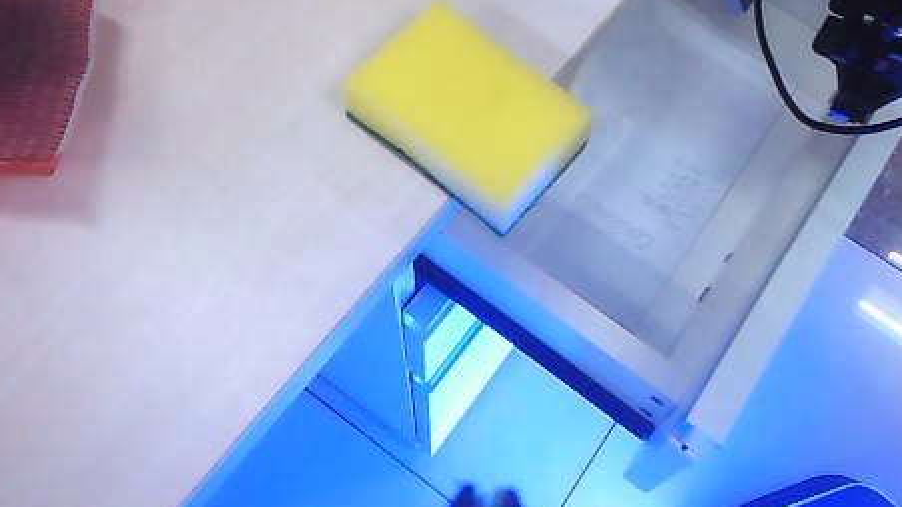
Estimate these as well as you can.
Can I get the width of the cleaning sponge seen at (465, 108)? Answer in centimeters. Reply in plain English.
Just about 7.2cm.
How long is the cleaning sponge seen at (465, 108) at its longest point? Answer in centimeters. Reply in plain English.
About 10.7cm.
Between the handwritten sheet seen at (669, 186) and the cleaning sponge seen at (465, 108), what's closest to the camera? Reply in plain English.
Should be the cleaning sponge.
